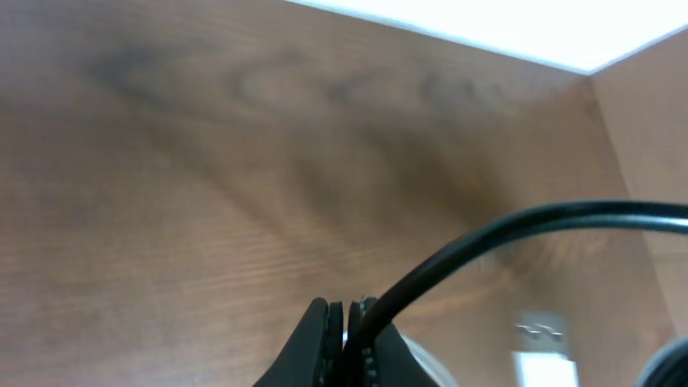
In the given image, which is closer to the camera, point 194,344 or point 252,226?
point 194,344

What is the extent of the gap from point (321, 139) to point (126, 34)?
6.87 inches

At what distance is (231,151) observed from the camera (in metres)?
0.284

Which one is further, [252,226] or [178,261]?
[252,226]

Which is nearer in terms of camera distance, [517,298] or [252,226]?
[252,226]

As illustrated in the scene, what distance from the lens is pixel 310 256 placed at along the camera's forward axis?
29.9cm

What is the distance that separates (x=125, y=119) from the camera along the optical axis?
24.6 centimetres

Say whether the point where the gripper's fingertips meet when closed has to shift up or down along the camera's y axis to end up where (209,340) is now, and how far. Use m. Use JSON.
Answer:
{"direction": "down", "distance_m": 0.068}

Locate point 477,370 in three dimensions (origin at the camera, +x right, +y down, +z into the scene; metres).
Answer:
(0.141, 0.190, 0.373)

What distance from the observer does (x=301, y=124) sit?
32.6 centimetres

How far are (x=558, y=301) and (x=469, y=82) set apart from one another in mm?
334

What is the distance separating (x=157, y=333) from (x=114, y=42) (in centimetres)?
21.1

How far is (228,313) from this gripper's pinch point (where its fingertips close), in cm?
18.6

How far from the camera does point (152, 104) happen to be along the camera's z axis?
259 mm

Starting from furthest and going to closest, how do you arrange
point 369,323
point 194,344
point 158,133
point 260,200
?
point 260,200
point 158,133
point 194,344
point 369,323

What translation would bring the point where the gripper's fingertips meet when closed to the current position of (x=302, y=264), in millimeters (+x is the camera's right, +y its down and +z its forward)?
(-36, 26, 198)

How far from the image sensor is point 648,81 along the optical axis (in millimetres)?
676

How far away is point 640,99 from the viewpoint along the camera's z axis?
68.9cm

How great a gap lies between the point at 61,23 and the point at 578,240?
0.686 meters

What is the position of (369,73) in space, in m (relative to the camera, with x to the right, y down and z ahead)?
(0.026, -0.135, 0.392)

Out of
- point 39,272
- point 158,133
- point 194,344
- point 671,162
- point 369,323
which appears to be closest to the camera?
point 369,323

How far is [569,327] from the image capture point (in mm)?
486

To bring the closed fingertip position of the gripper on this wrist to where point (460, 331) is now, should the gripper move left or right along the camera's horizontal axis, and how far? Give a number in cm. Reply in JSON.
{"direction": "right", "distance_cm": 12.3}

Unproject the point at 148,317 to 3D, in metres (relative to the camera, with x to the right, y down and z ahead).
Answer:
(-0.129, 0.081, 0.226)

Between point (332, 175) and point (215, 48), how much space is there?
0.492 ft

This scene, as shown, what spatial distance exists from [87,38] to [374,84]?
261 millimetres

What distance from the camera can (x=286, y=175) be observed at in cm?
30.5
